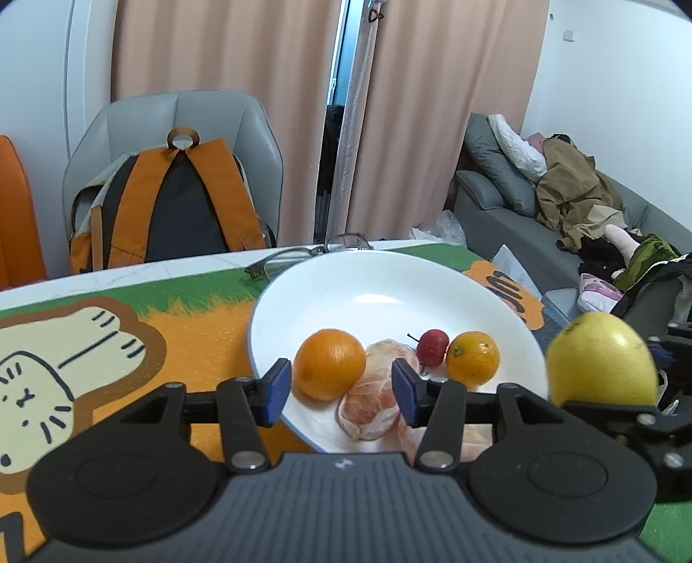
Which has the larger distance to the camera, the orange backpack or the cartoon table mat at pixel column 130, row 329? the orange backpack
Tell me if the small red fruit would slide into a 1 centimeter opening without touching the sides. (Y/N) N
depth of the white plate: 27.5 centimeters
